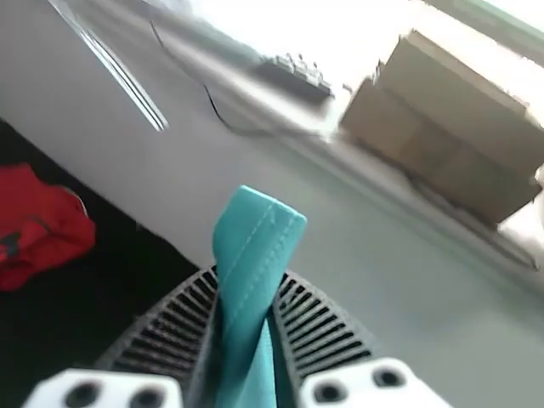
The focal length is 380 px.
**Checking: how far is the spot at column 438, row 174 from my camera right now?**
39.8 centimetres

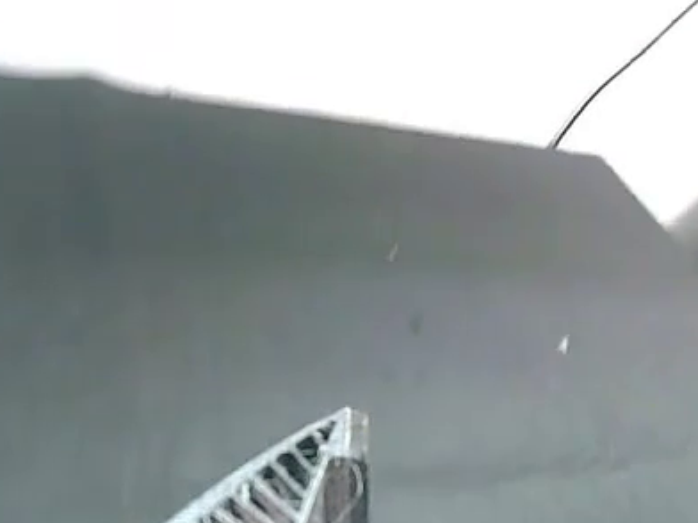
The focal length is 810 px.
**Checking: how far is the spot at column 421, row 431 from my camera right now?**
36.8 centimetres

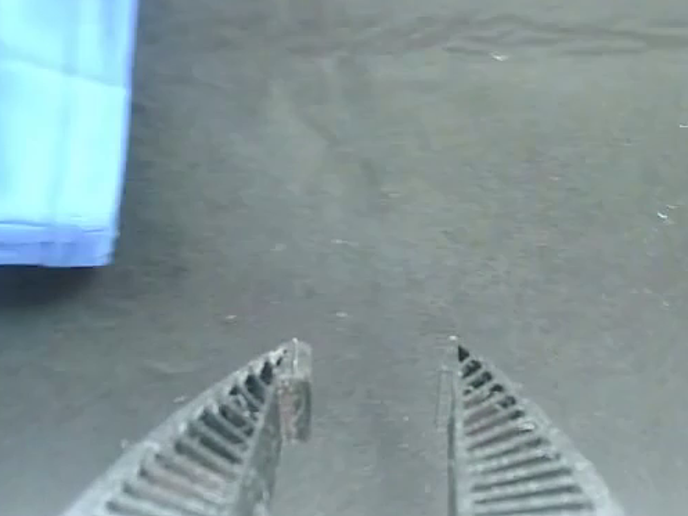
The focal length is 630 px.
**Checking: how far is the spot at column 666, row 414 from my camera right now?**
25.3 centimetres

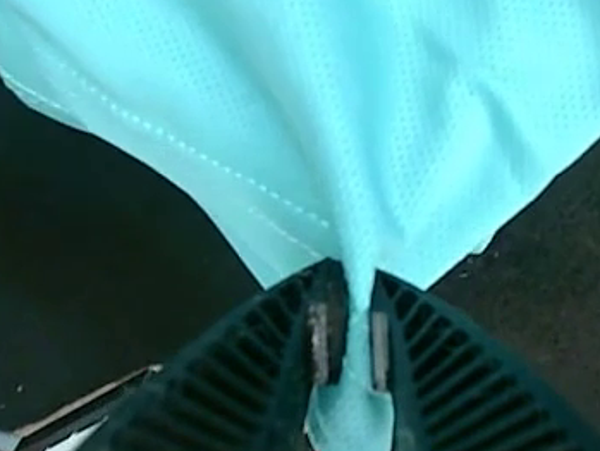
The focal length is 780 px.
**Checking: how far is the spot at column 119, row 265 from my camera right now?**
21.9 centimetres

